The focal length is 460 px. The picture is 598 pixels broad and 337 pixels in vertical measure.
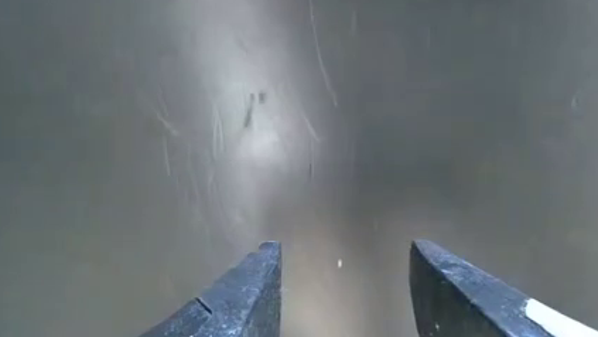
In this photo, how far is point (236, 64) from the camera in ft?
0.733

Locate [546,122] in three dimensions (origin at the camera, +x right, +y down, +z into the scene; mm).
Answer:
(114, -21, 208)

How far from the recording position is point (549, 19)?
0.206 meters

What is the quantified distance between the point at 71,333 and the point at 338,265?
0.480 ft

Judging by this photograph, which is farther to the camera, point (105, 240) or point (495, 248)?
point (105, 240)

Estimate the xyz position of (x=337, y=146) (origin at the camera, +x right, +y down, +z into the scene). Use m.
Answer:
(0.019, -0.010, 0.220)

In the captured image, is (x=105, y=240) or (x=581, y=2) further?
(x=105, y=240)

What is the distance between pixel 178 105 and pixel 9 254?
0.122 metres

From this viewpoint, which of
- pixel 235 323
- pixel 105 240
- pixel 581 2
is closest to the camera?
pixel 235 323

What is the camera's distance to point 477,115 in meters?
0.211

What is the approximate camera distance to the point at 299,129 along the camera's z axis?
221mm

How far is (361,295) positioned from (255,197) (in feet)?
0.232

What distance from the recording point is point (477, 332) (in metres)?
0.073

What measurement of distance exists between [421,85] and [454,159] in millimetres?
38

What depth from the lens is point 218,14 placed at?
0.733 ft

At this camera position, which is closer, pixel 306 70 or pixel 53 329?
pixel 306 70

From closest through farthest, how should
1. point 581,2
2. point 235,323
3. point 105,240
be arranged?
point 235,323 < point 581,2 < point 105,240

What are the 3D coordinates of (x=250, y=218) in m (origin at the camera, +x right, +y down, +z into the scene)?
(-0.023, 0.025, 0.226)

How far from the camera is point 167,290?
0.765ft

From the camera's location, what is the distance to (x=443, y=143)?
8.41 inches

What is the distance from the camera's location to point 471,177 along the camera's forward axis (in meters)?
0.213

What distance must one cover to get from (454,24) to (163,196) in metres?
0.162

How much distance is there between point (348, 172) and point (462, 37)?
8.1 cm
